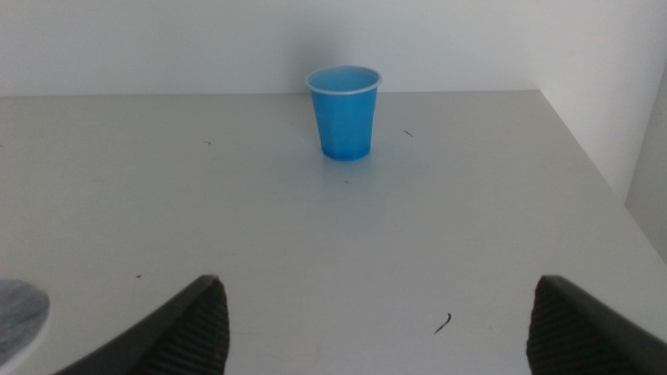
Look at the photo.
- What's the forward offset of the cup from the fingertips along the tool axis in mm?
- 392mm
- side-to-side offset of the cup from fingertips
(Unit: mm)
- Left by 19mm
